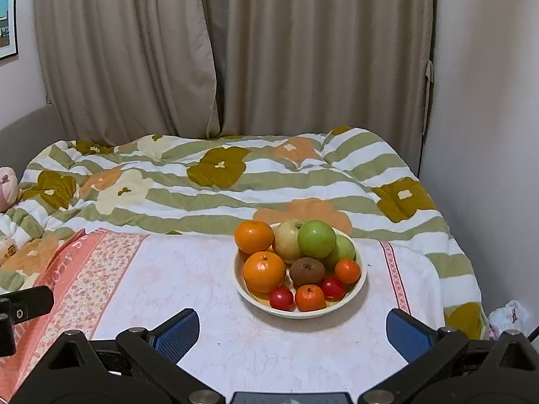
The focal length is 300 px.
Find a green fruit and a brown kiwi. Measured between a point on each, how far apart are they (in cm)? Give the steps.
Green fruit: at (316, 238), depth ≈ 40.0 cm
Brown kiwi: at (306, 270), depth ≈ 38.5 cm
Difference in the image plane ≈ 4.4 cm
Depth difference = 40.0 − 38.5 = 1.5 cm
Straight-line distance = √(difference in the image plane² + depth difference²) = √(4.4² + 1.5²) = 4.6 cm
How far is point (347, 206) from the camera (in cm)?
88.2
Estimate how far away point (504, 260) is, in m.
0.771
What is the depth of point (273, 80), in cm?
125.6
